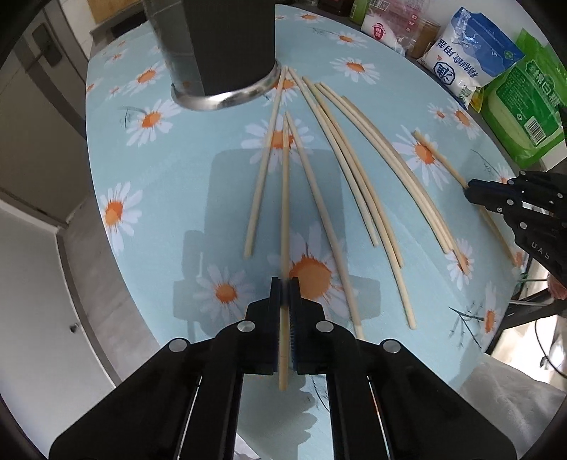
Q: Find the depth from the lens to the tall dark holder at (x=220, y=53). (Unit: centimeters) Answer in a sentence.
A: From the viewpoint of this photo, the tall dark holder at (x=220, y=53) is 12.0 centimeters away.
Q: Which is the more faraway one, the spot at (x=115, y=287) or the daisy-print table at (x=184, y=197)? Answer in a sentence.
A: Seen from the camera, of the spot at (x=115, y=287) and the daisy-print table at (x=184, y=197) the further one is the spot at (x=115, y=287).
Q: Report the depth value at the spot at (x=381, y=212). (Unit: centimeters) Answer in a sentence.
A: The range from the camera to the spot at (x=381, y=212) is 14.3 centimeters.
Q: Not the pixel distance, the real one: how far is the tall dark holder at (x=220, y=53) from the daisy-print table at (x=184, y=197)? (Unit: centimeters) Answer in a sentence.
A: In the real scene, the tall dark holder at (x=220, y=53) and the daisy-print table at (x=184, y=197) are separated by 11.6 centimeters, point to point.
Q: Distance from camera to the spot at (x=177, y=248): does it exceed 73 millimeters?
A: Yes.
